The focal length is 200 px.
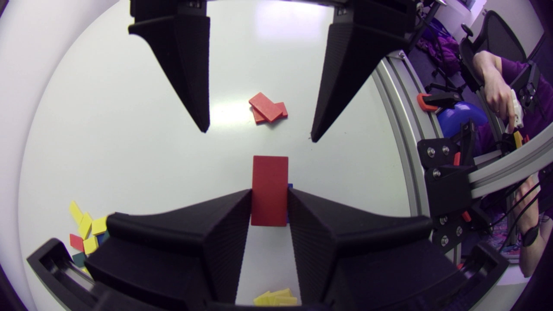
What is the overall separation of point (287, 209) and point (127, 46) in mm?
452

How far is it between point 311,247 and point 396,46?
98 millimetres

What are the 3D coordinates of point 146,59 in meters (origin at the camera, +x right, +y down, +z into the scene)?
(-0.228, -0.153, 0.293)

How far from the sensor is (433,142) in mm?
198

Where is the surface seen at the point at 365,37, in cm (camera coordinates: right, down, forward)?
(4.3, -4.6, 7.1)

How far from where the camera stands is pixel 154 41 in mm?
78

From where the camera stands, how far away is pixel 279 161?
147 mm

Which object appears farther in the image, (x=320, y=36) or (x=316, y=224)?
(x=320, y=36)

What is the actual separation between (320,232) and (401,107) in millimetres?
249

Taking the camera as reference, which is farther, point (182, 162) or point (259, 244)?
point (182, 162)

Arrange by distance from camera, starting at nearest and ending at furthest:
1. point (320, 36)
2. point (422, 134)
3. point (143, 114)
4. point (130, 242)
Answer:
point (130, 242)
point (422, 134)
point (143, 114)
point (320, 36)

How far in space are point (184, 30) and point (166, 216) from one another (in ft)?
0.289

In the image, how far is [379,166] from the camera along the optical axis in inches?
9.08

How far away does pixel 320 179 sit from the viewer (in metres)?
0.222

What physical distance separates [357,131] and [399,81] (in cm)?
11.7

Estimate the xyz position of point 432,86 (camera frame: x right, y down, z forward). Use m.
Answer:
(1.534, -0.510, 1.295)

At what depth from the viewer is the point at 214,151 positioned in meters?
0.230

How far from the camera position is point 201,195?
208 millimetres

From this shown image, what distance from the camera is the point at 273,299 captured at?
145 mm

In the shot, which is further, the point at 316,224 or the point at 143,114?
the point at 143,114

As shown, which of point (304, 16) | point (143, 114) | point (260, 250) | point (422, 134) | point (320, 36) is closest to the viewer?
point (260, 250)

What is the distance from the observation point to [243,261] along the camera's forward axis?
18.2 cm

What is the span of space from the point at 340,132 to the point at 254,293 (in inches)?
8.80
